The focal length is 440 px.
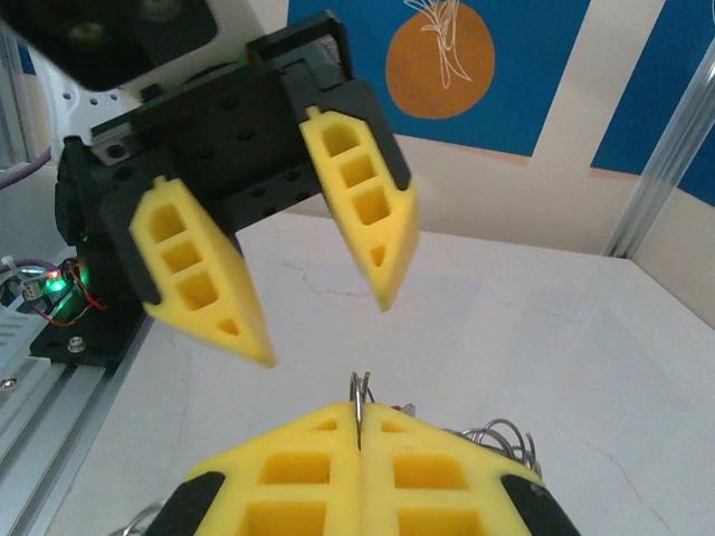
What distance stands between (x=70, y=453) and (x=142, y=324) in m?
0.136

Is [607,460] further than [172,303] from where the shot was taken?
Yes

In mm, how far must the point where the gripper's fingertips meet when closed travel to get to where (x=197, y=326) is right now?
60

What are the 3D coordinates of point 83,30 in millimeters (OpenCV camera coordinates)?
(-65, -57, 104)

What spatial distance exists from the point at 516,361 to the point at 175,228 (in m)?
0.403

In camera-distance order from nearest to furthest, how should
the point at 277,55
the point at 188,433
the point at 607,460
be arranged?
the point at 277,55 < the point at 188,433 < the point at 607,460

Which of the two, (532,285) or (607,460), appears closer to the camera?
(607,460)

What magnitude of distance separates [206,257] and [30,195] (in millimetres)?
586

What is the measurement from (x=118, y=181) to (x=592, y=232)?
83.5cm

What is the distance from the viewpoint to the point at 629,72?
25.77 inches

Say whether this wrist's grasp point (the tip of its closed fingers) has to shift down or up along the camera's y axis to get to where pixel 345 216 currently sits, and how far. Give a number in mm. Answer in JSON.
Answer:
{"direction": "up", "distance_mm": 49}

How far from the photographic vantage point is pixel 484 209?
0.757 m

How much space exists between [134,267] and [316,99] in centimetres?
7.6

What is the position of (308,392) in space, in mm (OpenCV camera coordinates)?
(-39, 105, 370)

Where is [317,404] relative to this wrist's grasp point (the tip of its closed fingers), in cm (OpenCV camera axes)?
(-3.2, 7.9, 26.8)

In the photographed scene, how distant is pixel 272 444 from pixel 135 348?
0.358 metres

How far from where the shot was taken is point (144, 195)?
0.444 ft

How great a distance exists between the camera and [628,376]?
1.534 feet

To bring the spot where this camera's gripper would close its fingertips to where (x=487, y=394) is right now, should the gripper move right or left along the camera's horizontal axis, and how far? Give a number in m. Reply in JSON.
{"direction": "right", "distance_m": 0.121}

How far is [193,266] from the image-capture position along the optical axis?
0.131 m

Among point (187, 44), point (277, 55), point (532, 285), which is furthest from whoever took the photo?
point (532, 285)

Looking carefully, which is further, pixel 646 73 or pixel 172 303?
pixel 646 73

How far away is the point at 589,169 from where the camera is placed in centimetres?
73.4

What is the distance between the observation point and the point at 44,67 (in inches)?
13.60

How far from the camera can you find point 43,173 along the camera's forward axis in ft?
2.061

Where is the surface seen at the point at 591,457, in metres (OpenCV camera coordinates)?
(0.198, 0.159, 0.364)

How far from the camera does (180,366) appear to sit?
37.0 centimetres
